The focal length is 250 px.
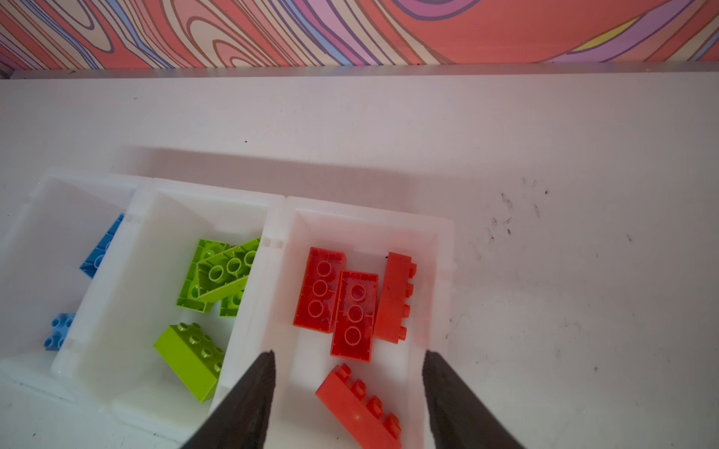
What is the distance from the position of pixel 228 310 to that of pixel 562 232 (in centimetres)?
31.5

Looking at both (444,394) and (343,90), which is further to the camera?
(343,90)

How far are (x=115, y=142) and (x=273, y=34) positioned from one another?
258 millimetres

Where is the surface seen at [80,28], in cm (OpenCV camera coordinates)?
(-39.4, -27.1, 37.4)

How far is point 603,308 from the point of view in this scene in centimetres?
20.7

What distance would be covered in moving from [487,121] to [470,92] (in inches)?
1.67

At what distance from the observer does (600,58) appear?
30.5 cm

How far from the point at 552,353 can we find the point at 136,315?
1.098 feet

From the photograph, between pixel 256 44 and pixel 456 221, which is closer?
pixel 456 221

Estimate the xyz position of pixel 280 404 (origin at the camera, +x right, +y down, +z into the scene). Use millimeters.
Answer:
(-53, 140, 207)

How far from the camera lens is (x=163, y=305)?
0.744 feet

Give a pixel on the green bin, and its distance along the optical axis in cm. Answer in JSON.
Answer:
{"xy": [155, 217], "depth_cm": 20.8}

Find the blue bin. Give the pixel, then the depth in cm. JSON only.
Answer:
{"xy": [58, 202], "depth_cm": 24.0}

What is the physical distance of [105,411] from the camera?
0.612 feet

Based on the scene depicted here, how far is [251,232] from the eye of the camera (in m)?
0.250

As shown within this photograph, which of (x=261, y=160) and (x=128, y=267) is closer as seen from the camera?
(x=128, y=267)

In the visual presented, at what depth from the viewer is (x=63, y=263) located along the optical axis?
0.822ft

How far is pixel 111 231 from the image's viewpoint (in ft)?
0.874

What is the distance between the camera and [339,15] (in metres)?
0.310

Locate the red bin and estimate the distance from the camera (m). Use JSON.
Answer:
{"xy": [443, 249], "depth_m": 0.162}
